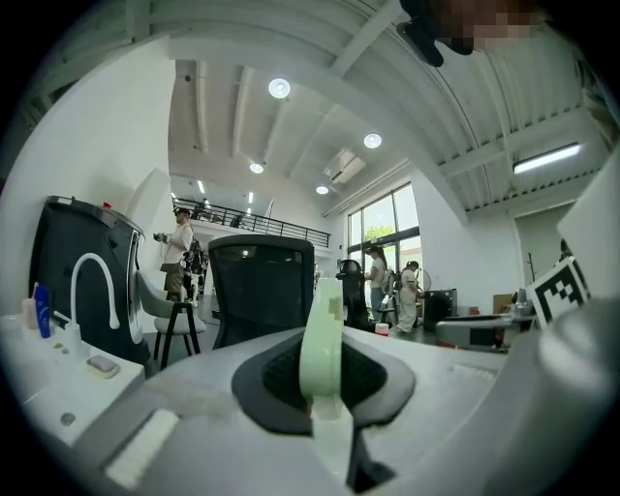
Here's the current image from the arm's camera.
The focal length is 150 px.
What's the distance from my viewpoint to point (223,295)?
55.8 centimeters
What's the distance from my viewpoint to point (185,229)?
158.4 centimeters
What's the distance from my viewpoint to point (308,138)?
433.4 centimeters
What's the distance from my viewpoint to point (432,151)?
131.6 centimeters
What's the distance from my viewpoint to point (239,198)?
546.4 centimeters
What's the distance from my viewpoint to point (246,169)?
533.5 centimeters
